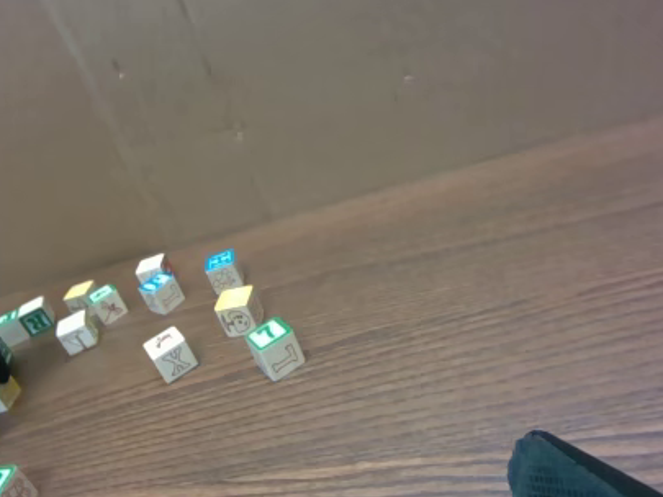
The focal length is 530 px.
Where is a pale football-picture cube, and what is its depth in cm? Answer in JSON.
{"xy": [167, 347], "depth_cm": 43.1}
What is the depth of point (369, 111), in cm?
56.2
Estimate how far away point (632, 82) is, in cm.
50.7
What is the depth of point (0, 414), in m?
0.499
